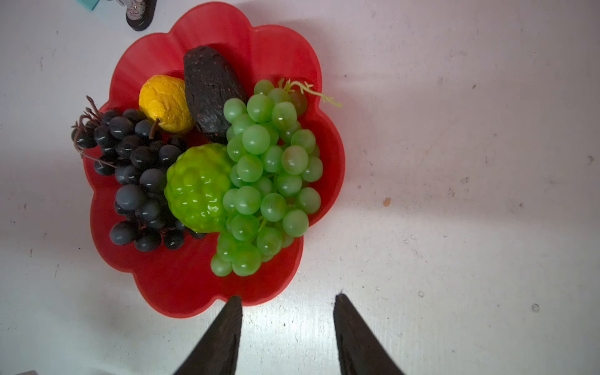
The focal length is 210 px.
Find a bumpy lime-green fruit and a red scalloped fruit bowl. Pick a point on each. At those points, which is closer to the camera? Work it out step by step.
Bumpy lime-green fruit: at (198, 182), depth ≈ 15.4 cm
Red scalloped fruit bowl: at (267, 51), depth ≈ 18.3 cm
Compare the depths: 15.4 < 18.3
Answer: bumpy lime-green fruit
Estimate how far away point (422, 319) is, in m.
0.177
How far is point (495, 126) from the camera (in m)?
0.173
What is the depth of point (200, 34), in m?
0.198
